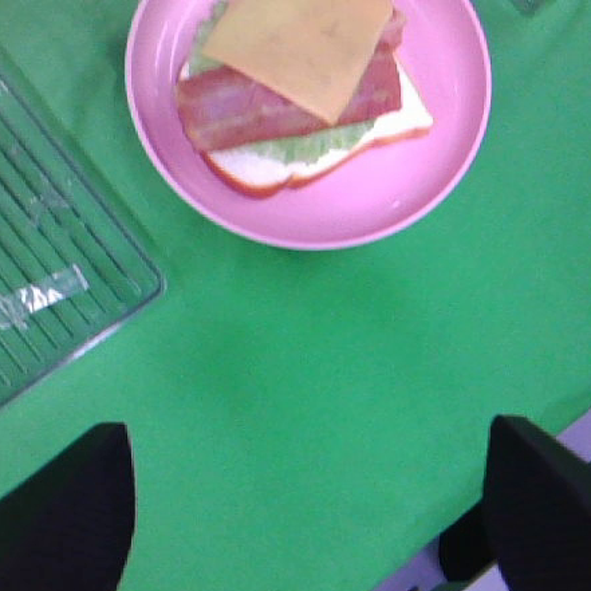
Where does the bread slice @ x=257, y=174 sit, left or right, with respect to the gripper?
left
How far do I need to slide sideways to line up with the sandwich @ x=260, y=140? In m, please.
left: 0.022 m
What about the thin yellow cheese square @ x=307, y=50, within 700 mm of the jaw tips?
yes
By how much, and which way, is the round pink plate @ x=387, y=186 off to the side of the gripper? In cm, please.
right: 5.4 cm
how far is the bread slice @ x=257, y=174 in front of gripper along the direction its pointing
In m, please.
0.277 m
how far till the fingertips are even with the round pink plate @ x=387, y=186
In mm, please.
299 mm
